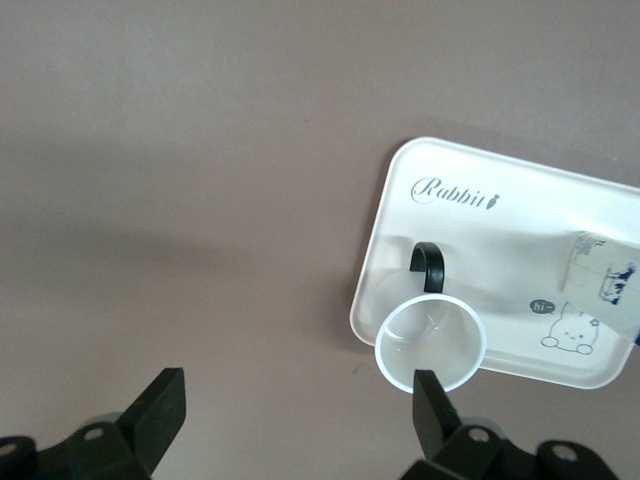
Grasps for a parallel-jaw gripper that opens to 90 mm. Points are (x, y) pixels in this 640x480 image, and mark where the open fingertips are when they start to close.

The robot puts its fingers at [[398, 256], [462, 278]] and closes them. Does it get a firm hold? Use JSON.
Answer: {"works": true}

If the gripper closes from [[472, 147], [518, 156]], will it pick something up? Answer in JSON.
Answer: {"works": false, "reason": "too_narrow"}

